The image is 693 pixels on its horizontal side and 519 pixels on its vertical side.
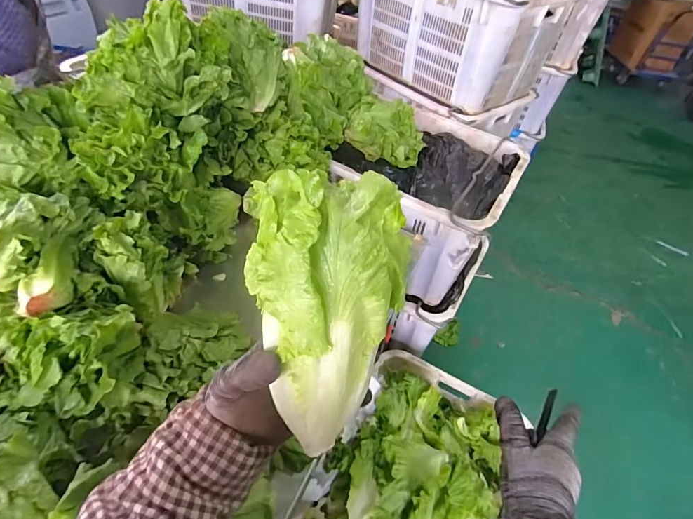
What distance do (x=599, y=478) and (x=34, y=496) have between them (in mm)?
1896

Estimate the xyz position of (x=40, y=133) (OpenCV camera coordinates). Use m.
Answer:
(-0.517, -0.214, 0.650)

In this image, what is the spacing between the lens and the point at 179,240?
0.746 metres

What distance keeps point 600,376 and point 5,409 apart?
1962 mm

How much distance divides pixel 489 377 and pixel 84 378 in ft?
5.421

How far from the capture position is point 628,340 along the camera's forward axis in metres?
1.763

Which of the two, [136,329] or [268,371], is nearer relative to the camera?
[268,371]

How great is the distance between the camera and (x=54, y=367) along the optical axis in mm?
479

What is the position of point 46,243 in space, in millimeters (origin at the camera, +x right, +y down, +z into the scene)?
(-440, -26, 576)

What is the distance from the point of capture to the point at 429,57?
50.74 inches

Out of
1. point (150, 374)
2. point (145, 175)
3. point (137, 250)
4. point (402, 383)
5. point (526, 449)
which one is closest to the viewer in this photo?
point (526, 449)

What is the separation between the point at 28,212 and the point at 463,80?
3.905ft

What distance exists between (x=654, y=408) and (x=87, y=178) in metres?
2.134

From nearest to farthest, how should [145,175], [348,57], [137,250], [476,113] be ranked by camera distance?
[137,250] → [145,175] → [348,57] → [476,113]

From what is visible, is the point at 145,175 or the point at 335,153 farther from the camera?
the point at 335,153

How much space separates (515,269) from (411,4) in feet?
4.824

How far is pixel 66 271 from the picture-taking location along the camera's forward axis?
1.906 ft

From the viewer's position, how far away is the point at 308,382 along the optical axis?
11.31 inches

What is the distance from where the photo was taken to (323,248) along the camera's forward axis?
0.928 ft

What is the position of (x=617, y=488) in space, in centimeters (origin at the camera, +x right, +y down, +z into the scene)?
(104.3, 87.4, 156.0)

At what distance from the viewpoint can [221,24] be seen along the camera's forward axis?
79.9cm

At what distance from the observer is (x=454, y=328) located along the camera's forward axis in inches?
68.13

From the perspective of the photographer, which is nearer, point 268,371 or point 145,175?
point 268,371
